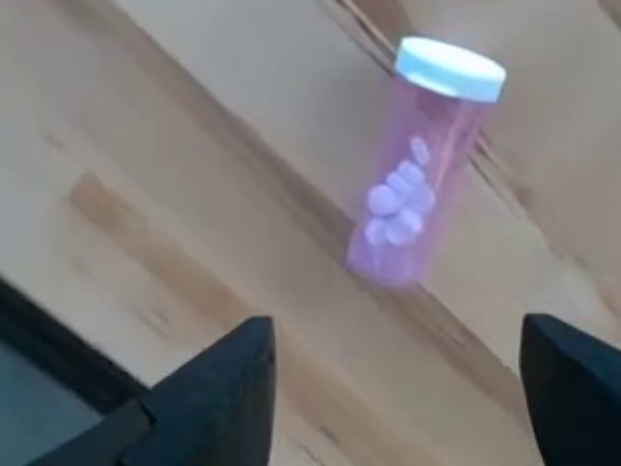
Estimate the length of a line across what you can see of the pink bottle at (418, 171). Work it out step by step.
Actual size ≈ 6.8 cm
Edges: (384, 285), (456, 46)
Size in the image = sqrt((456 - 384)^2 + (285 - 46)^2) = 250 px
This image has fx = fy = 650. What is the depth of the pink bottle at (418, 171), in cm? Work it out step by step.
Depth = focal length * actual size / size in the image = 650 * 6.8 / 250 = 17.7 cm
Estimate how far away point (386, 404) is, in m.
0.22
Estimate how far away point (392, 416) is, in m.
0.22
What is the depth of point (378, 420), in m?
0.22
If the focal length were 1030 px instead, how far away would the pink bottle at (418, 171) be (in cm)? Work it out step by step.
Depth = focal length * actual size / size in the image = 1030 * 6.8 / 250 = 28.0 cm
